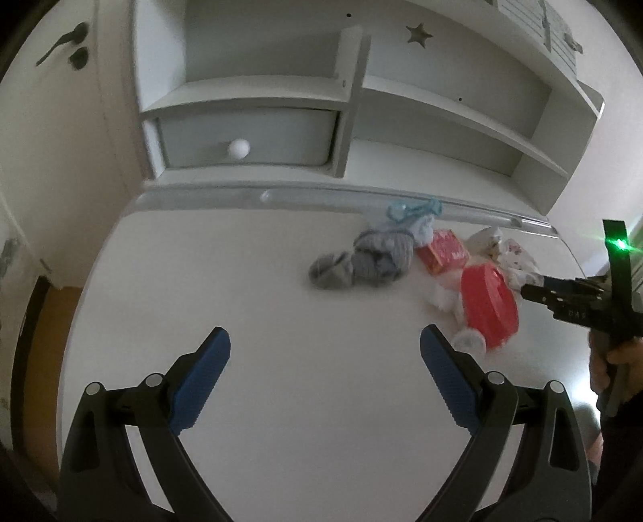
**hey which is further back, pixel (369,133) or pixel (387,287)
[1] pixel (369,133)
[2] pixel (387,287)**
[1] pixel (369,133)

**Is pixel (316,165) less than 200 mm away from where the picture was taken?
[1] Yes
[2] No**
[2] No

**what is distance of pixel (365,354) to the camera
[1] 166 mm
[2] 102 mm**
[1] 166 mm

**Find the depth of pixel (203,371).
[1] 47 mm
[2] 77 mm**
[2] 77 mm

